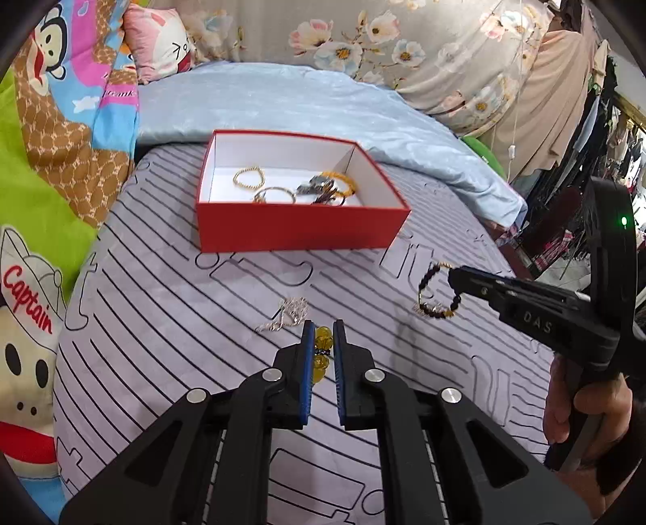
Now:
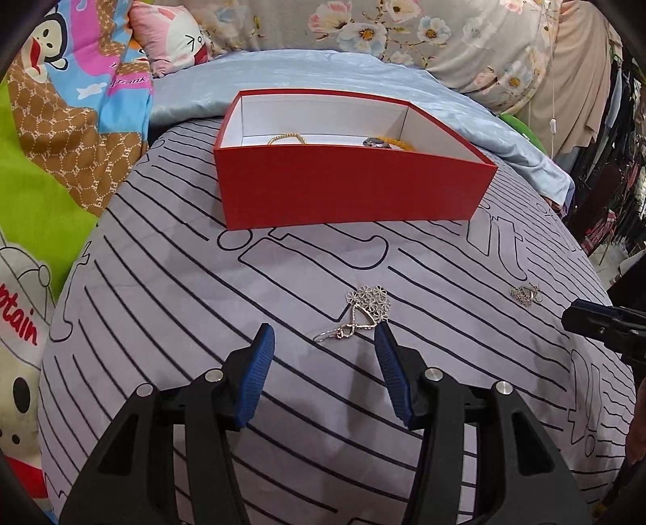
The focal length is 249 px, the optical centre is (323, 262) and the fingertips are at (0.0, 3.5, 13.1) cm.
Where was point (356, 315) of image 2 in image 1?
[283, 316]
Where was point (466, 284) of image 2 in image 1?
[371, 299]
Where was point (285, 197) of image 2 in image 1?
[242, 234]
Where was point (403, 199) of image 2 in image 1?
[331, 235]
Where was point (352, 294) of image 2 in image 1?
[283, 303]
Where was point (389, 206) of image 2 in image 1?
[319, 240]
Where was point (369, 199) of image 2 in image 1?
[305, 236]
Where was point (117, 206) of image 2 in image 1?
[115, 225]
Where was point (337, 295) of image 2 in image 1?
[273, 303]
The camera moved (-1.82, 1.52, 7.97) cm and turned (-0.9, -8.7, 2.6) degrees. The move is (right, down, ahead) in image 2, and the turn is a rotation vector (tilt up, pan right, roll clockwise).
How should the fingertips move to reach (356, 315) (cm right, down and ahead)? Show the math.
In image 1: (283, 316)
Lens distortion: small
Without the rotation = (283, 316) rotated by (0.9, 8.7, -2.6) degrees = (324, 312)
Disparity in x = 324 - 356 = -32 px
Pixels from centre = 324 - 323 = 1 px
Depth = (focal length * move right - pixels from centre * move ahead) / disparity = (249 * (-1.82) - 1 * 7.97) / (-32) = (-453.18 - 7.97) / (-32) = -461.15 / (-32) = 14.4 cm
Right of the camera = (x - centre x) * depth / focal length = (356 - 323) * 14.4 / 249 = 1.9 cm
Down from the camera = (y - centre y) * depth / focal length = (315 - 262) * 14.4 / 249 = 3.1 cm
Offset = (right, down, depth) - fingertips = (1.9, 3.1, 14.4) - (0.0, 3.5, 13.1) = (1.9, -0.4, 1.3) cm
Would the fingertips close on that exact spot? maybe
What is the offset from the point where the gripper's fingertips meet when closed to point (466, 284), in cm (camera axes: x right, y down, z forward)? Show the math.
In image 1: (371, 299)
Lens distortion: too large to triangulate
Depth ≈ 16.7 cm
Right of the camera ≈ 10.9 cm
Down from the camera ≈ 1.7 cm
Offset = (right, down, depth) - fingertips = (10.9, 1.7, 16.7) - (0.0, 3.5, 13.1) = (10.9, -1.8, 3.6) cm
Would the fingertips close on that exact spot? no
